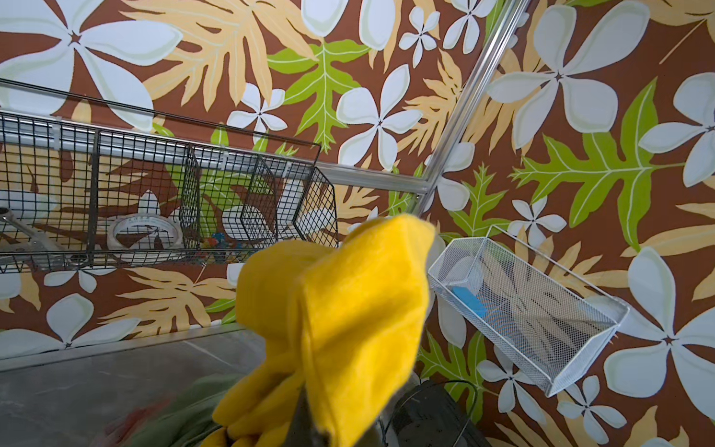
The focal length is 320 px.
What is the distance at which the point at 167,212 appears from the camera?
1.733ft

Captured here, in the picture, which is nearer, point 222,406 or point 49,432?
point 222,406

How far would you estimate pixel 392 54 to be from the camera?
598mm

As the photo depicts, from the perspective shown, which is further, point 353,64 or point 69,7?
point 353,64

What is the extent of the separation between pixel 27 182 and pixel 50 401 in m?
0.32

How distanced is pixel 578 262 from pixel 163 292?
78.0 cm

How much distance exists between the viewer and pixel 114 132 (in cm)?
40.4

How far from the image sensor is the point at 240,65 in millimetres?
461

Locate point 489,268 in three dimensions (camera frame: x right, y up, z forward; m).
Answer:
(0.286, -0.091, 0.745)

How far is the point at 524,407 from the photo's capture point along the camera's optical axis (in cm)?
69.1

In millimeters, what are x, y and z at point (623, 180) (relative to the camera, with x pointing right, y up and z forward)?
(434, 68, 567)

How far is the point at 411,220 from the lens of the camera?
92 mm

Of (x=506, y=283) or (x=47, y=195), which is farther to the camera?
(x=506, y=283)

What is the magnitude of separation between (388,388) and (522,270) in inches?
27.23

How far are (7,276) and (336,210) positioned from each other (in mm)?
565

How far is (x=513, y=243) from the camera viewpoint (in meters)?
0.71

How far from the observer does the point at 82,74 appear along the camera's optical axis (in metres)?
0.36
